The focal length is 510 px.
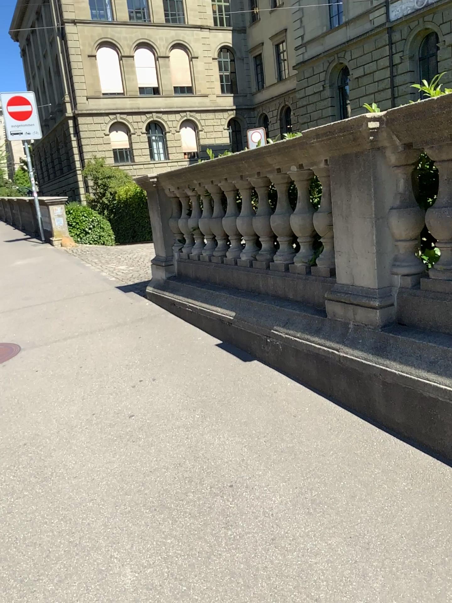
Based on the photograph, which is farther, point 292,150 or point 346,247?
point 292,150

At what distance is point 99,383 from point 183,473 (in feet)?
4.23

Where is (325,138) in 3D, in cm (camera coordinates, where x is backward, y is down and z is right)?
(-271, -86, 53)

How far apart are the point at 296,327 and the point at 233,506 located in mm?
1335

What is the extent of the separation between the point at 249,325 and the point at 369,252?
124cm

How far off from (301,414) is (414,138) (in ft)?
4.97

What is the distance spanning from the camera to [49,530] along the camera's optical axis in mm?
2100

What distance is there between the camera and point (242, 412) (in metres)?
2.89

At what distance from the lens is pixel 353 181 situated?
8.73 ft

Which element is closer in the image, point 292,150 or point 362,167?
point 362,167

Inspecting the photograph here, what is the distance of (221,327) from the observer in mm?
4133

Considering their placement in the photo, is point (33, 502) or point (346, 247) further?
point (346, 247)

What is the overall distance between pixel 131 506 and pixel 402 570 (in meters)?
1.11

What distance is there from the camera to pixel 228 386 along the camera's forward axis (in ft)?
10.6

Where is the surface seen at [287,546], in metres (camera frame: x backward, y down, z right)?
(-1.86, 0.91, 0.22)

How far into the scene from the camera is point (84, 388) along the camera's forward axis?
3385mm

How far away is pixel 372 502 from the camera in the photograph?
2.04 m

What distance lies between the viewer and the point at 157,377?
3486 millimetres

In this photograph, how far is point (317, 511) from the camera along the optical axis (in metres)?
2.02

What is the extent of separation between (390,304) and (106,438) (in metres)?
1.68

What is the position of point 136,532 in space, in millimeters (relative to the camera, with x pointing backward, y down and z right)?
(-2016, 928, -361)

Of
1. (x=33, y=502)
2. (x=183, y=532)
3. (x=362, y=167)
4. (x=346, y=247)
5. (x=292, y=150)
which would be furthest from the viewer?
(x=292, y=150)

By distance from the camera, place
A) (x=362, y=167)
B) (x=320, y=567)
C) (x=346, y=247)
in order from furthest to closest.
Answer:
1. (x=346, y=247)
2. (x=362, y=167)
3. (x=320, y=567)
